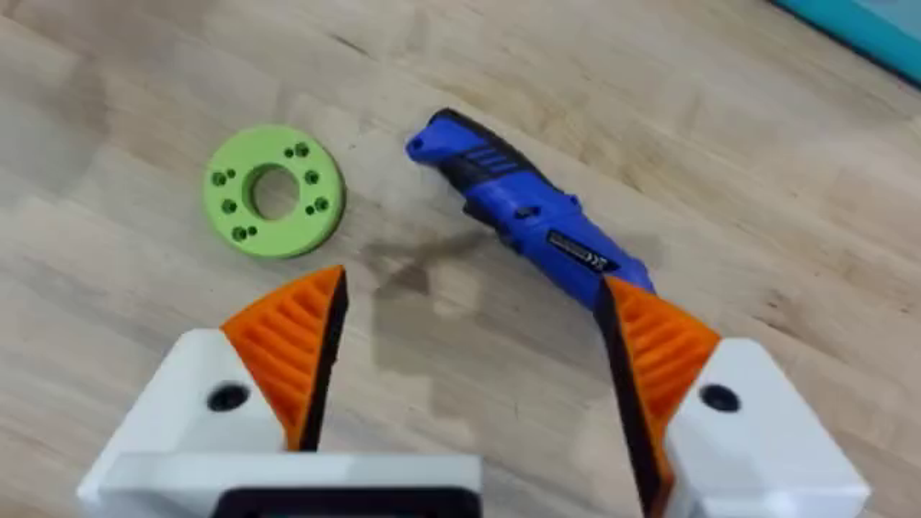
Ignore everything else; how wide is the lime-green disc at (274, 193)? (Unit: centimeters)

Looks like 7.9 centimeters.

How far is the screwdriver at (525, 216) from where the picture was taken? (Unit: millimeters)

I'd estimate 297 millimeters.

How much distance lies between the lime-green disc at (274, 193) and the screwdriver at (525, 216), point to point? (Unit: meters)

Just about 0.158 meters.

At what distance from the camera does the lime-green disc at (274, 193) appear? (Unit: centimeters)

Roughly 32.9 centimeters.

